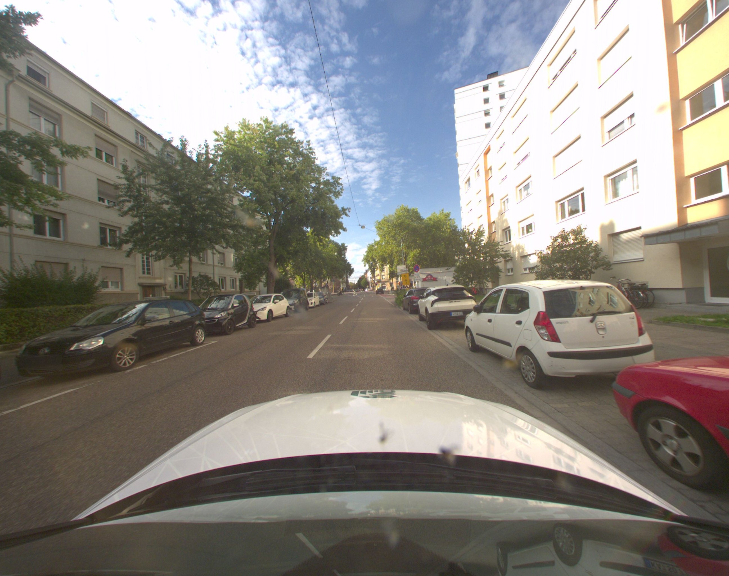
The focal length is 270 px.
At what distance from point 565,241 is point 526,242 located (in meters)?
7.41

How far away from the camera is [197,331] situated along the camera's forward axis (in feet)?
26.5

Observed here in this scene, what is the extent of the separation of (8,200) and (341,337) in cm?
903

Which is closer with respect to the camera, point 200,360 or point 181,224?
point 200,360

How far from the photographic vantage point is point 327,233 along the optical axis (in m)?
25.2

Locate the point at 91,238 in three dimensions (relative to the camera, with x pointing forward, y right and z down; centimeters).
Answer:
(1815, -1849, -314)

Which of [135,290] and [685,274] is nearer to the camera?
[685,274]

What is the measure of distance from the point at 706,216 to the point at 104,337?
1731 centimetres

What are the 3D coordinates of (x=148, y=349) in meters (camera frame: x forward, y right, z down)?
(6.31, -5.11, 1.44)

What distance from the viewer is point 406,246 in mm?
53107

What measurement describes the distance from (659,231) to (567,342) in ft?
36.5

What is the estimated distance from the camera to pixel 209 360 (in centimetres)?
622

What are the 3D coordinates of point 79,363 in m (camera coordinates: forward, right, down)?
(5.07, -5.38, 1.41)

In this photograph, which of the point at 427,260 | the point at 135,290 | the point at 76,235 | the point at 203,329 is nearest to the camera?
the point at 203,329

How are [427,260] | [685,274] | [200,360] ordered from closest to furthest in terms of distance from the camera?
[200,360]
[685,274]
[427,260]

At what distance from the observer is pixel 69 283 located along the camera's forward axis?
13.9 m

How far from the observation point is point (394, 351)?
6.68 metres

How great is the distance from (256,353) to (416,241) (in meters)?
50.7

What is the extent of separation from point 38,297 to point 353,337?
14.0 m

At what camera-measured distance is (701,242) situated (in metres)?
8.76

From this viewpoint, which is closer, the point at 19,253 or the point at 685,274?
the point at 685,274

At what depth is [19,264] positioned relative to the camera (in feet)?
47.1

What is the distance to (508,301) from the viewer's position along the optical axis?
4.53 meters
